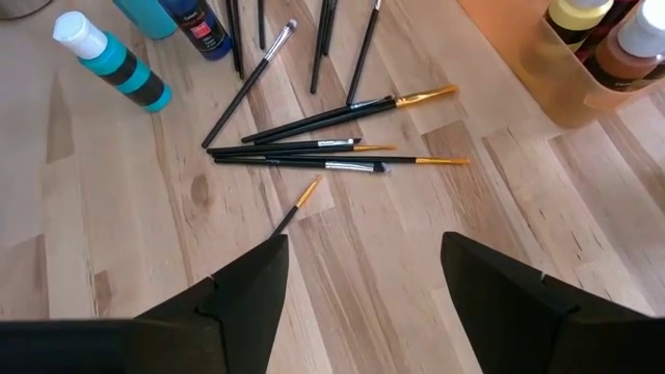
Which half of the photo should I crop off to keep the part of the translucent orange tray seen at (574, 99), left or right? left
In a list sorted by increasing x-coordinate, would an object exactly at the image centre come before or after the small yellow paint bottle seen at (574, 16)? before
If this photo were turned upside down, would the small yellow paint bottle seen at (574, 16) show up to the right or left of the white cap seen at (77, 34)? left
